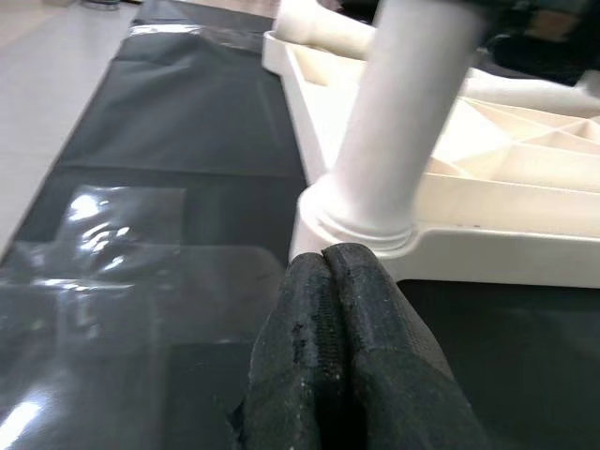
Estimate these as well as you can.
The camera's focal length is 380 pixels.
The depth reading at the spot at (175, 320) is 16.4 cm.
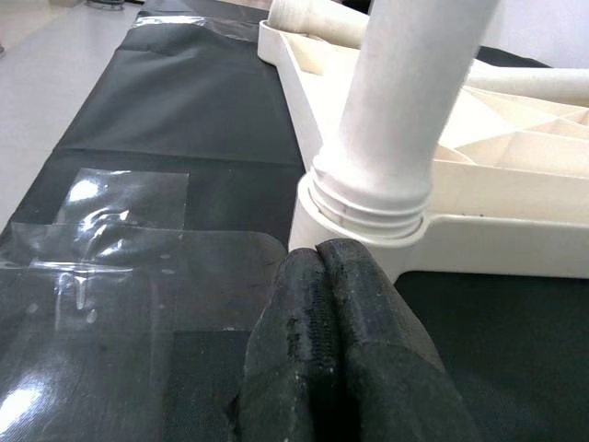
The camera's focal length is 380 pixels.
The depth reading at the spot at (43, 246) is 15.7 cm.
